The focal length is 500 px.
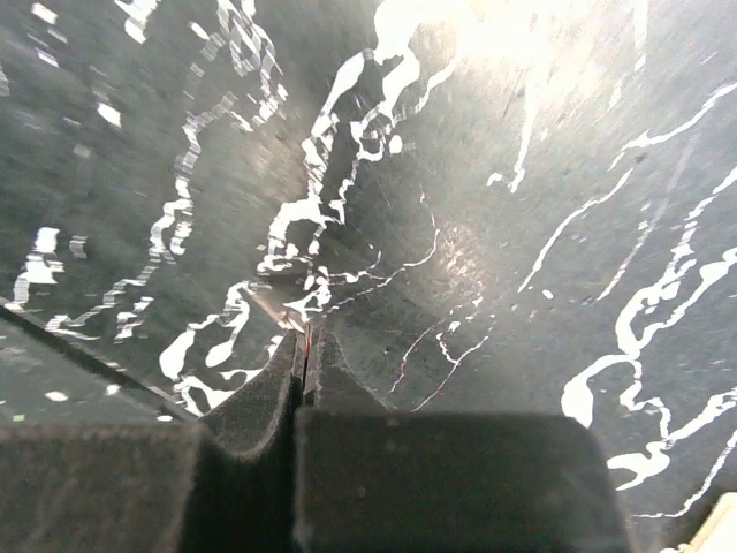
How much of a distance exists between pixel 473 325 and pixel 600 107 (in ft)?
0.284

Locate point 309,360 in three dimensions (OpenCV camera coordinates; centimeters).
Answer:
(-1.4, 1.9, 11.4)

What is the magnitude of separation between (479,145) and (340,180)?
0.158 ft

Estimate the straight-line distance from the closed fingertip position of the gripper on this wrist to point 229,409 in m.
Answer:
0.065

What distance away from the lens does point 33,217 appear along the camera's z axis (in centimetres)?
18.1

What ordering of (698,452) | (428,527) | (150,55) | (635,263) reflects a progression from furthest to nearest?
(698,452) > (635,263) > (150,55) > (428,527)

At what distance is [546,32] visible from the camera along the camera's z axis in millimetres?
155

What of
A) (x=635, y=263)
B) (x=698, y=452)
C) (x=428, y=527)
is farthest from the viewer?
(x=698, y=452)

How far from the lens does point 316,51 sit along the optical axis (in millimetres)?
157

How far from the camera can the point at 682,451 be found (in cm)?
22.1

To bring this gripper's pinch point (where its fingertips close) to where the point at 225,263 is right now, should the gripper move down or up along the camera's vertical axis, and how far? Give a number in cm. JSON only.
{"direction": "up", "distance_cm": 2.4}

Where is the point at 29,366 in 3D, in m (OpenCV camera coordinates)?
(-0.153, 0.041, 0.213)

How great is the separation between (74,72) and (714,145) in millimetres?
212

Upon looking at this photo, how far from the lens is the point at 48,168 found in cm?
17.4

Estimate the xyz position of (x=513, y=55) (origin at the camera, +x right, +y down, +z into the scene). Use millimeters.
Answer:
(44, -68, 157)

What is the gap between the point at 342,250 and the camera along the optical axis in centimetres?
18.5

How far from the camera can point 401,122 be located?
0.166m

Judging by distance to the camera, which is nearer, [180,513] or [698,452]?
[180,513]

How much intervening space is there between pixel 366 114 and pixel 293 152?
0.092 feet

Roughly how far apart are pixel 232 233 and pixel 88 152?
2.27 inches

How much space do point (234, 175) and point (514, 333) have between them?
0.121 metres

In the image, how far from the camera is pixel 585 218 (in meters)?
0.179

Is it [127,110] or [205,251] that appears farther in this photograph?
[205,251]

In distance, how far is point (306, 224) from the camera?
18.1 centimetres

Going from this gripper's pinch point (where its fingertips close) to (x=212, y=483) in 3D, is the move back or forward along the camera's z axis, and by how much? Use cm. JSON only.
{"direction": "back", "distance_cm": 10.8}

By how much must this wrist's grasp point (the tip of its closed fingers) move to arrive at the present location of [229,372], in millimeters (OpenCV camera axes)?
(-42, 22, 61)

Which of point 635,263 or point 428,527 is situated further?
point 635,263
